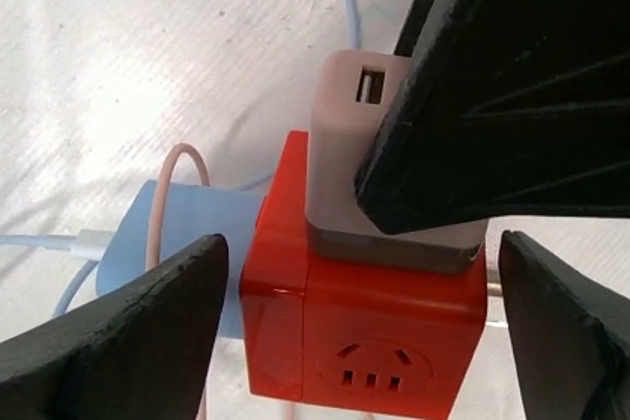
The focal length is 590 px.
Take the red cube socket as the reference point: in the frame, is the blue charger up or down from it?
up

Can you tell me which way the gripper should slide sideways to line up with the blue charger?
left

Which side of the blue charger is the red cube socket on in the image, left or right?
right

